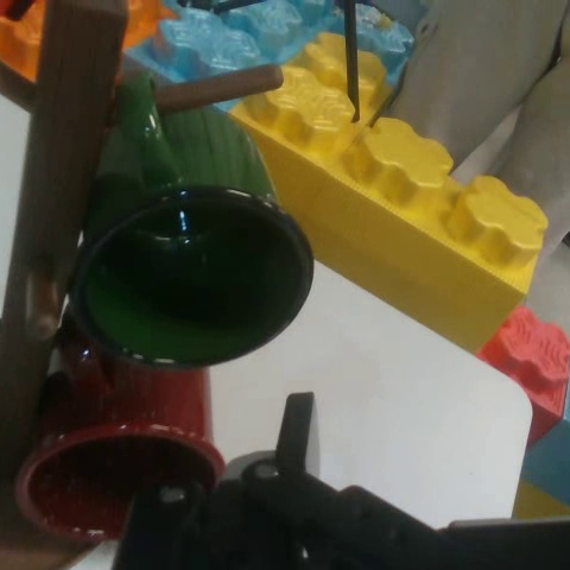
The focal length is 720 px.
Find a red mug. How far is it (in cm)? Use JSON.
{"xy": [125, 426], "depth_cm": 32.4}
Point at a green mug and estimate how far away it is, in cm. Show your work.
Position in the image: (196, 267)
Endpoints: (170, 366), (230, 119)
Size in pixels = √((230 − 170)² + (366 − 119)²) = 254 px
True size ≈ 10.5 cm
Depth = focal length × true size ÷ size in pixels = 720 × 10.5 ÷ 254 = 29.8 cm
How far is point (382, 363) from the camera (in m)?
0.59
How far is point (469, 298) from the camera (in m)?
0.95
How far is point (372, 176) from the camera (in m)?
0.92
